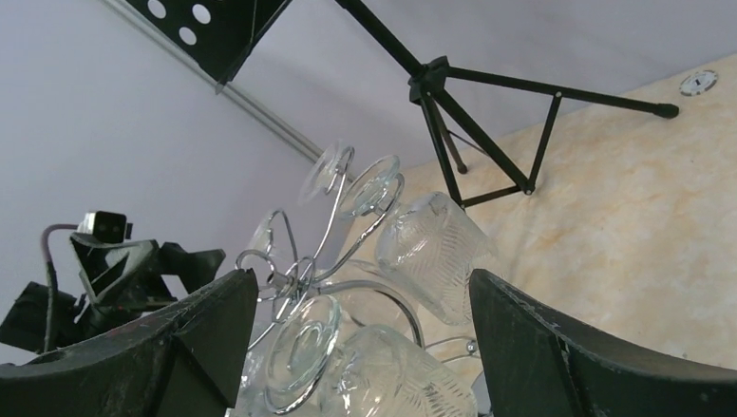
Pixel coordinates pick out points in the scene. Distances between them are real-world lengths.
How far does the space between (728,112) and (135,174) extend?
0.96 m

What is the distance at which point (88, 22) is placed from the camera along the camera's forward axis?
0.82 m

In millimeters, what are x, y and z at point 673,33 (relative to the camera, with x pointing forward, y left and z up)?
(530, -396, 226)

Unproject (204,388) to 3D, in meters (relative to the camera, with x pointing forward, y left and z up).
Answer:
(0.101, 0.041, -0.045)

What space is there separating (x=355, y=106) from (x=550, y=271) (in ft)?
1.75

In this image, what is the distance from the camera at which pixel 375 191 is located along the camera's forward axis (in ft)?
0.84

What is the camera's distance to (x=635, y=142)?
1.805ft

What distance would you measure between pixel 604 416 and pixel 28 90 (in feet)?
3.21

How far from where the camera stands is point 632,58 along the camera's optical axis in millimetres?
579

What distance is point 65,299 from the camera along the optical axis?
47.3 cm

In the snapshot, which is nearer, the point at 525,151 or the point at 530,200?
the point at 530,200

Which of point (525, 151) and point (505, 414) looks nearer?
point (505, 414)

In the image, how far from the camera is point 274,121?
1014mm

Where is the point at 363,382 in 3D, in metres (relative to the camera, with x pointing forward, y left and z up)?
(0.219, 0.003, -0.094)

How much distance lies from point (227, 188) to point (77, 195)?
283 millimetres

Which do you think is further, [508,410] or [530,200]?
[530,200]

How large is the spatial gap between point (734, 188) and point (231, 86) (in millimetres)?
920

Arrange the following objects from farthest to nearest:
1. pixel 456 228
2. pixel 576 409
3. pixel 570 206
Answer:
pixel 570 206
pixel 456 228
pixel 576 409

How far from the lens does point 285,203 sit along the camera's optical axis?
3.333 feet

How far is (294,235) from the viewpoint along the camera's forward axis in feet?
3.34

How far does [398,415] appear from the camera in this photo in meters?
0.21

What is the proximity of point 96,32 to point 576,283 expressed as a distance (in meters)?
0.98

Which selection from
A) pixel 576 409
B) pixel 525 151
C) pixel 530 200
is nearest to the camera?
pixel 576 409
